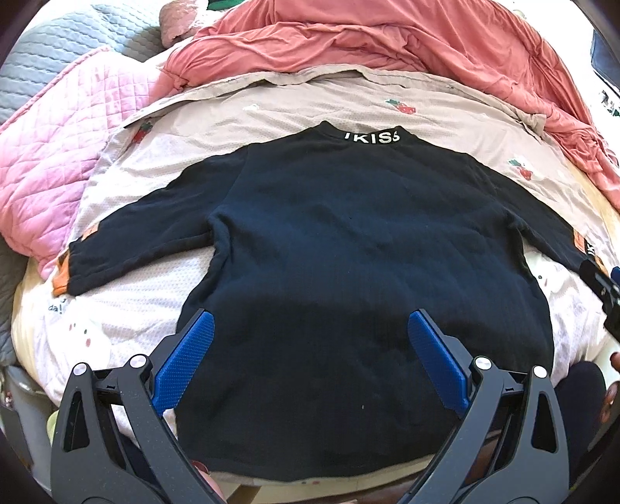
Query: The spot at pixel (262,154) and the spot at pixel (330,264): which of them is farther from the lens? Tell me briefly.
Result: The spot at pixel (262,154) is the farther one.
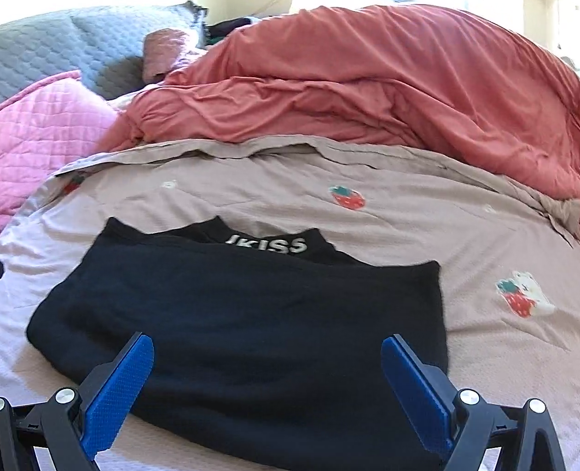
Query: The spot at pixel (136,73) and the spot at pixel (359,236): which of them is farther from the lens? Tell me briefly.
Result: The spot at pixel (136,73) is the farther one.
